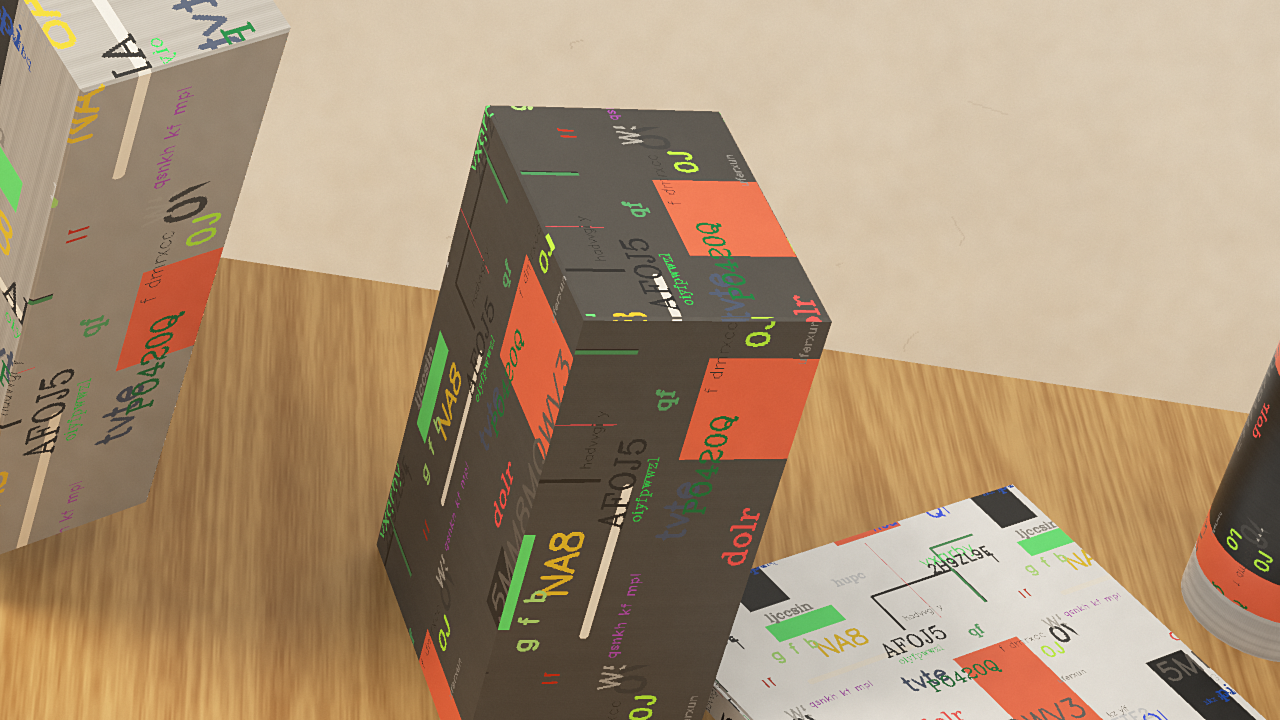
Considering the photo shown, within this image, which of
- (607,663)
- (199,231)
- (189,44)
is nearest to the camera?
(189,44)

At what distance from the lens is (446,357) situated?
104.0 centimetres

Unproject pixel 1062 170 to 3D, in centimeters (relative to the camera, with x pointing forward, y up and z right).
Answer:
(163.9, 8.3, 18.5)

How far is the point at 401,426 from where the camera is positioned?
3.770 feet

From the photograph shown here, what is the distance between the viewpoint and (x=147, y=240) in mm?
941

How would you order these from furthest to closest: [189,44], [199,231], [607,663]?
[607,663], [199,231], [189,44]

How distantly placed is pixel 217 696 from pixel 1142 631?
28.8cm

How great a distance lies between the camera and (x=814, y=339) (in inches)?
38.11

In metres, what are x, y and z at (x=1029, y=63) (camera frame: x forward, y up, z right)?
(1.604, 0.127, 0.167)

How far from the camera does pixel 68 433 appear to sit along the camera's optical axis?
1.00 m

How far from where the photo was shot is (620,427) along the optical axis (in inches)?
38.08

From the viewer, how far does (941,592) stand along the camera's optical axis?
1128mm

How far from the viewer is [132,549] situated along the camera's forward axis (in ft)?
3.52

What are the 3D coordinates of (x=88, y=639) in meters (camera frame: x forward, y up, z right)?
(1.039, -0.078, -0.153)

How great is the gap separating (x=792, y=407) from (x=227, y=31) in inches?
7.39

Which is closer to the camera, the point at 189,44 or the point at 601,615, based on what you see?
the point at 189,44

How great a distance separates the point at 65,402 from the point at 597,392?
0.469 feet

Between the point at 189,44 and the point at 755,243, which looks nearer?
the point at 189,44

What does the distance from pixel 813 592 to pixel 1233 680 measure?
0.14 m

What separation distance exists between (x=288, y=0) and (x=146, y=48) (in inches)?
26.96

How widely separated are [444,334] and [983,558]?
0.20 m

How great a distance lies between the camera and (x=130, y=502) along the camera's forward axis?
3.452 feet
